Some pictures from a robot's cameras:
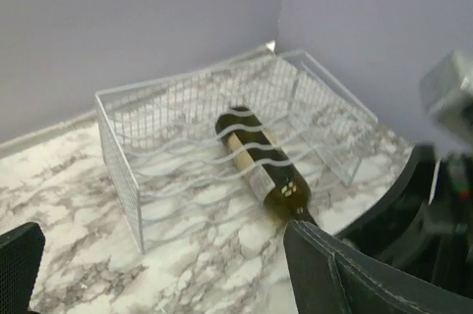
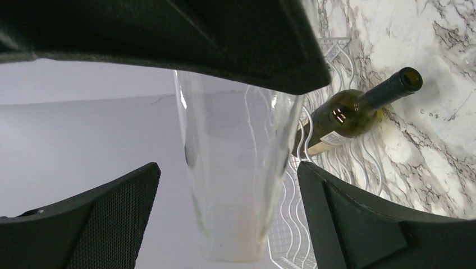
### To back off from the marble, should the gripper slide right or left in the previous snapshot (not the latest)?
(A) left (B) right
B

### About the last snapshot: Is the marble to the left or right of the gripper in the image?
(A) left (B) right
B

